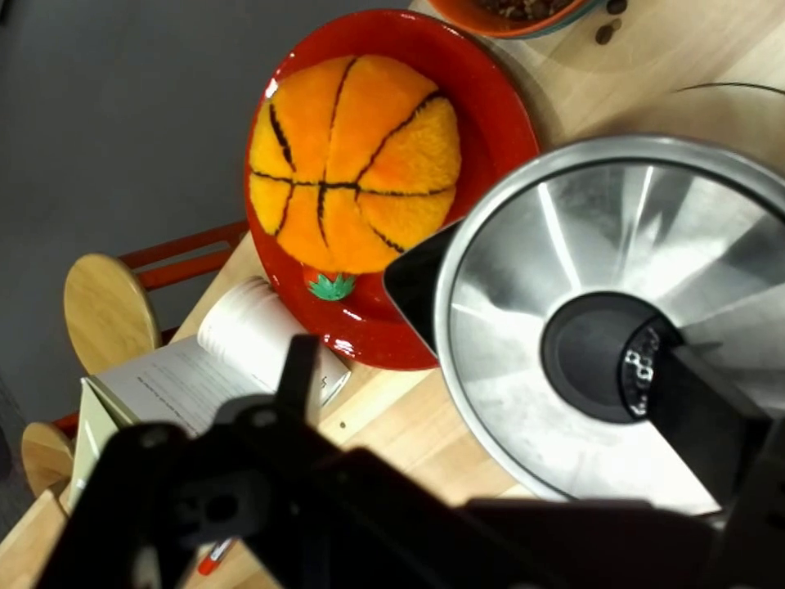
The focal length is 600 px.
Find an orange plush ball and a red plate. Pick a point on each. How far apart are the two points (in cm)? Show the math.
Orange plush ball: at (356, 137), depth ≈ 34.8 cm
Red plate: at (360, 325), depth ≈ 48.4 cm
Difference across the image ≈ 11.6 cm
Depth difference = 48.4 - 34.8 = 13.6 cm
Straight-line distance = √(difference across the image² + depth difference²) = √(11.6² + 13.6²) = 17.9 cm
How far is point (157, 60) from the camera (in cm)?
208.5
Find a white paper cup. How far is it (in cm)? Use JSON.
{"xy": [250, 325], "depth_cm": 48.7}
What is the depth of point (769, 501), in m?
0.089
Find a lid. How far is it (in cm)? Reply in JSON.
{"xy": [614, 238], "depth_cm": 16.7}
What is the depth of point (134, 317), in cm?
128.1
